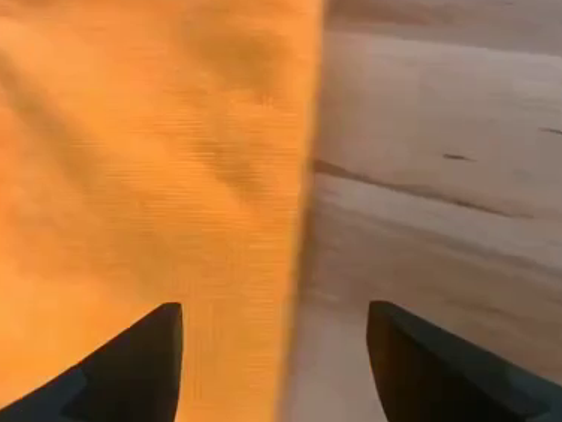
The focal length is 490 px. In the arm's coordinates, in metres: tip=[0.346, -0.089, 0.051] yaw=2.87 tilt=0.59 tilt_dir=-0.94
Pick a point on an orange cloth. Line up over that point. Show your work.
Orange cloth: pixel (141, 68)
Going straight down, the gripper lands at: (348, 293)
Gap right in the picture ≈ -0.079 m
Gap up in the picture ≈ 0.084 m
Picture right, in the arm's axes = (cos(yaw), sin(yaw)) = (cos(2.87), sin(2.87)) = (-0.963, 0.268)
Picture up, in the arm's axes = (-sin(yaw), cos(yaw)) = (-0.268, -0.963)
Move = gap right * picture right + gap up * picture up = -0.079 * (-0.963, 0.268) + 0.084 * (-0.268, -0.963) = (0.054, -0.102) m
Target = tip + move = (0.346, -0.089) + (0.054, -0.102) = (0.400, -0.191) m
Distance to move = sqrt(0.054^2 + (-0.102)^2) = 0.115 m
Lined up before moving (within 0.02 m)? 0.115 >= 0.02, so no
